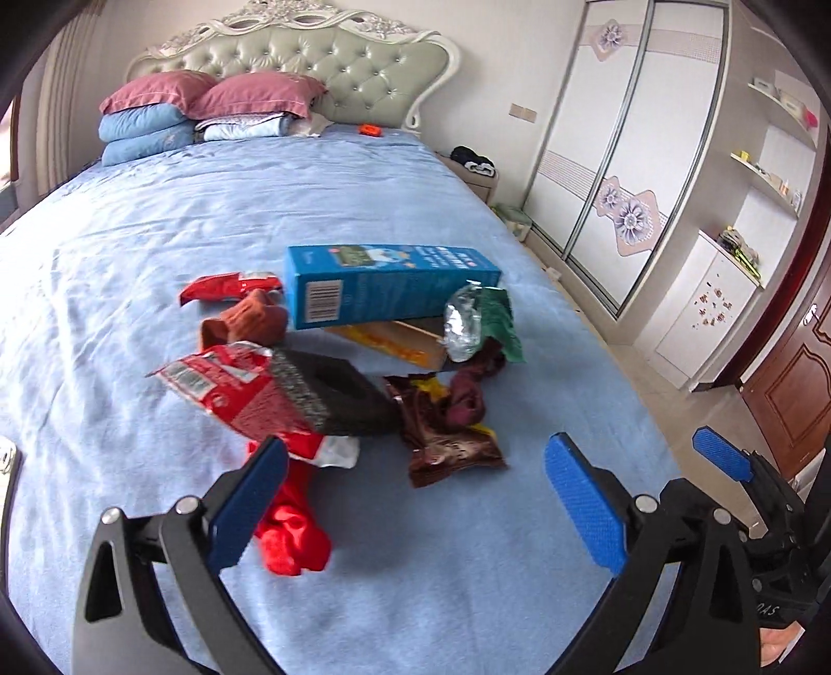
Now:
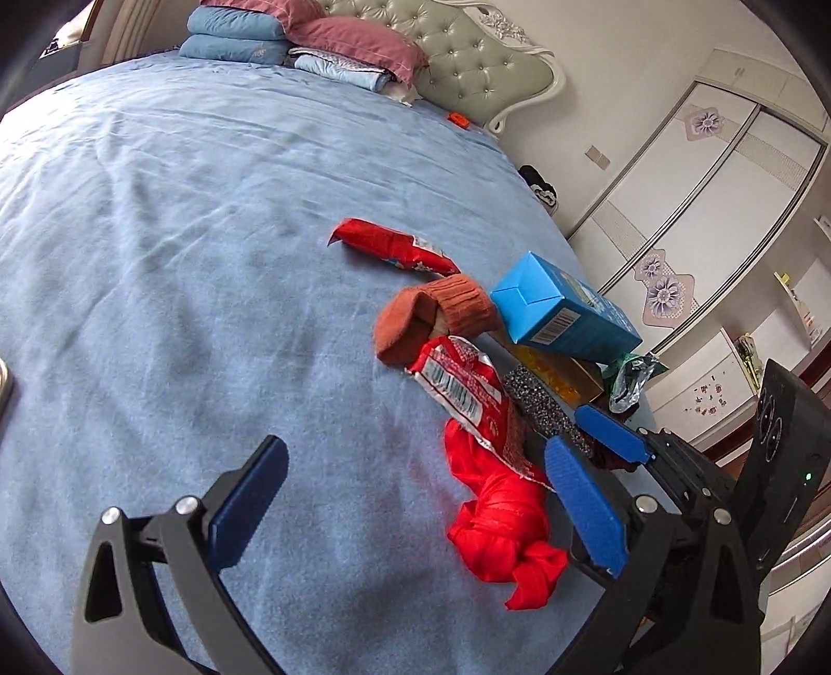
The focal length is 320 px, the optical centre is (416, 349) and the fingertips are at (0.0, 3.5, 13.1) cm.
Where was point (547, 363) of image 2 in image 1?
[380, 335]
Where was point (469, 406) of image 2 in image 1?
[197, 387]
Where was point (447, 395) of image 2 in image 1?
[178, 383]
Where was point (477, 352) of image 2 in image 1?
[255, 348]
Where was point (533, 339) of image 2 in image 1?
[308, 320]
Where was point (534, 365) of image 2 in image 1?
[367, 341]
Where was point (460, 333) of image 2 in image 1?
[246, 338]
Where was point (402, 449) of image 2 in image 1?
[215, 441]
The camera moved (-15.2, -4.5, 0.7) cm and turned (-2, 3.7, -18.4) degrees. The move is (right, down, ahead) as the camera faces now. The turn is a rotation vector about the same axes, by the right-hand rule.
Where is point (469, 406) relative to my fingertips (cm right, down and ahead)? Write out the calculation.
Match in image 1: (197, 387)
Lens distortion: too large to triangulate
Depth ≈ 12.9 cm
Right of the camera = (x − centre x) × depth ÷ focal length = (469 − 416) × 12.9 ÷ 320 = 2.1 cm
Down from the camera = (y − centre y) × depth ÷ focal length = (406 − 349) × 12.9 ÷ 320 = 2.3 cm
Offset = (right, down, depth) − fingertips = (2.1, 2.3, 12.9) − (0.0, 3.5, 13.1) = (2.1, -1.2, -0.2) cm
Between the fingers? maybe
